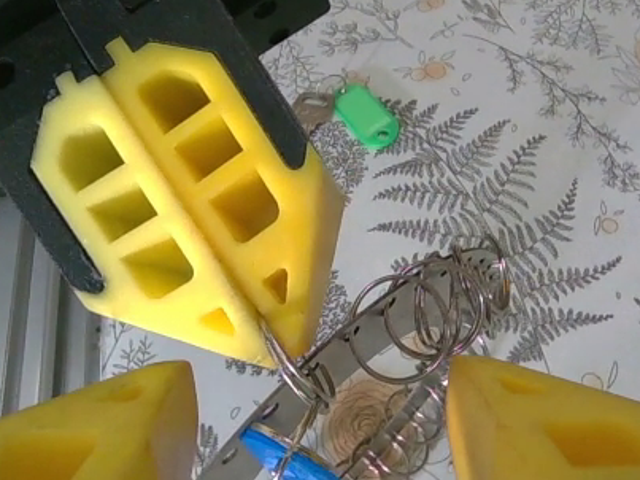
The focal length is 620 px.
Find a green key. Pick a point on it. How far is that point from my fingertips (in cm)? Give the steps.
Where the fingertips would meet: at (322, 388), depth ≈ 9.3 cm
Green key: at (364, 113), depth ≈ 33.6 cm
Forward = object depth − fingertip depth = 33.6 − 9.3 = 24.3 cm
Right of the fingertips ≈ 2.6 cm
Down from the fingertips ≈ -5.6 cm
Straight-line distance = √(forward² + right² + down²) = √(24.3² + 2.6² + (-5.6)²) = 25.1 cm
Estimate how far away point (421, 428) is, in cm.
24.5
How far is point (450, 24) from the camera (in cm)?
37.2
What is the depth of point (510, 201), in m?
0.297
